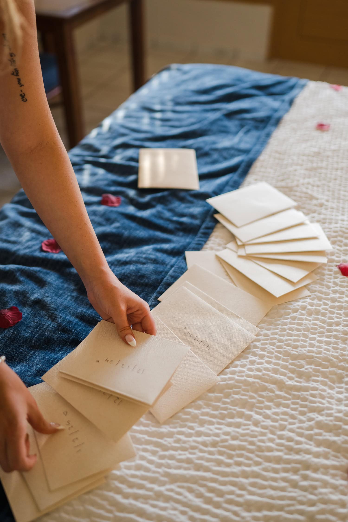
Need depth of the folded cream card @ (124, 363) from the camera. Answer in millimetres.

It's 948 millimetres away.

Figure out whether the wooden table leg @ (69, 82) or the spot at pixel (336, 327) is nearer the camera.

It looks like the spot at pixel (336, 327) is nearer.

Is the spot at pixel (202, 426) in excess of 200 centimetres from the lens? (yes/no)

no

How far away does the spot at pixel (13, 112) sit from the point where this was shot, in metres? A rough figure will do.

Roughly 0.99 metres from the viewpoint.

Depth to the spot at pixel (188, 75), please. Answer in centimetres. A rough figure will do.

That's 193 centimetres.

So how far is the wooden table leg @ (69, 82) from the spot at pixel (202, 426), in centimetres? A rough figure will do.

That's roughly 154 centimetres.

